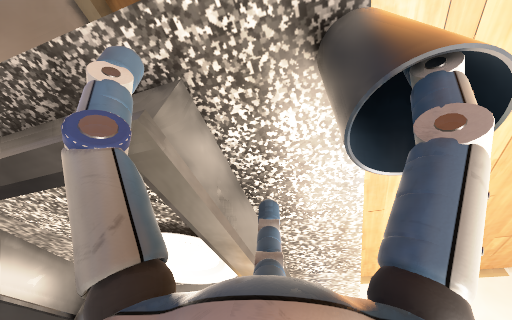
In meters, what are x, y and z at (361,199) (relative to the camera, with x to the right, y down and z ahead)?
(0.151, 0.056, 0.306)

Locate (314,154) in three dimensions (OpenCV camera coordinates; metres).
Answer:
(0.069, -0.006, 0.252)

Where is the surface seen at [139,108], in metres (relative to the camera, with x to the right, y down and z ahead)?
(-0.093, -0.041, 0.172)

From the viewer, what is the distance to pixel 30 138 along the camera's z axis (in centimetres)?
20.8

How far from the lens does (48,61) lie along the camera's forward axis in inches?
7.46

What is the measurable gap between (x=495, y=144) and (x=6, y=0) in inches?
92.88

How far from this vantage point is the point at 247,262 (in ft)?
0.78

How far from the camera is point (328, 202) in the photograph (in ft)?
1.03

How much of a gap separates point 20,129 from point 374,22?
1.175ft

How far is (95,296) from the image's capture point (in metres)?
0.04

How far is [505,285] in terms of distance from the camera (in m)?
2.44

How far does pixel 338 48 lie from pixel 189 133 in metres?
0.13

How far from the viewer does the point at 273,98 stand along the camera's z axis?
205 mm

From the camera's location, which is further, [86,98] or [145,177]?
[145,177]

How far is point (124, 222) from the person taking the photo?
2.09 inches

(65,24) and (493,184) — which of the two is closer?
(65,24)

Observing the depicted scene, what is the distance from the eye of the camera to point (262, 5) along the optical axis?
6.12 inches

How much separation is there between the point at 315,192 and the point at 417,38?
9.19 inches

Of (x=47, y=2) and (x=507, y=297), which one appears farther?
(x=507, y=297)

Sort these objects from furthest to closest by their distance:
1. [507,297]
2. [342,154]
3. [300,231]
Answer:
[507,297] > [300,231] > [342,154]

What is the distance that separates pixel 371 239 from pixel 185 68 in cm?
253.6

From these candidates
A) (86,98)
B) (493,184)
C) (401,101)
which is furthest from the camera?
(493,184)

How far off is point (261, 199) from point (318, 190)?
0.270ft
